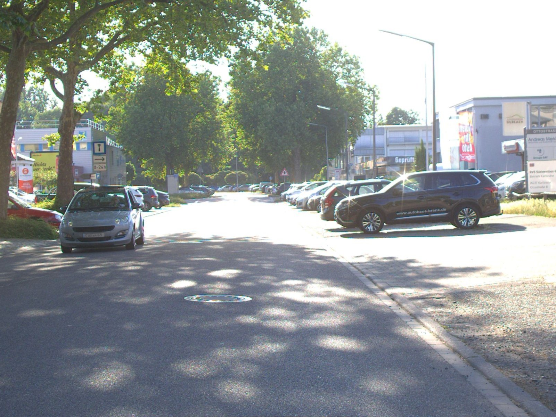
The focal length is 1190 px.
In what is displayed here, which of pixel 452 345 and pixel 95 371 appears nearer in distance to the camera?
pixel 95 371

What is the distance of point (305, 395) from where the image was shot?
8.76 meters

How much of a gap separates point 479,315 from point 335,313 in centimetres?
165

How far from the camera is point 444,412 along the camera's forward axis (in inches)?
322

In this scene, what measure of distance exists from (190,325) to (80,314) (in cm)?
167

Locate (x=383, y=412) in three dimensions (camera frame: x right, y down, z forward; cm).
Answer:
(72, 138, 812)

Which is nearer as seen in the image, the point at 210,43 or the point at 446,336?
the point at 446,336

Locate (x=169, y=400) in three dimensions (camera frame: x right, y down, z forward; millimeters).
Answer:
(-776, 1367, 8546)

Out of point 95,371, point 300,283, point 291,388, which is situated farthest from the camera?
point 300,283

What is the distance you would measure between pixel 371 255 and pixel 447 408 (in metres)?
15.3

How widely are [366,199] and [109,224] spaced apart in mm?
8886

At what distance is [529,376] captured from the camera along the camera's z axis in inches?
377

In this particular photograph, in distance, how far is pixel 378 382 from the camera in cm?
924

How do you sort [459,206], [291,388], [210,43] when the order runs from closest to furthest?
[291,388] → [459,206] → [210,43]

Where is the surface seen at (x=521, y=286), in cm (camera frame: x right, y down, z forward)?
(328, 104, 1604)

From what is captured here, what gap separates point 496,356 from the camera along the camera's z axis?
10.6 m

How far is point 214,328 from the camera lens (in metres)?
12.4

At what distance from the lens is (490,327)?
1243 cm

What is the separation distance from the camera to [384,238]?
29.7 meters

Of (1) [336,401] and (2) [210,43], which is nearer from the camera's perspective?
(1) [336,401]

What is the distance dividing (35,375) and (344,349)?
2997mm

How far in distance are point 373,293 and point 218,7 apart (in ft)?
79.2

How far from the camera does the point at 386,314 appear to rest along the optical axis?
45.3 ft
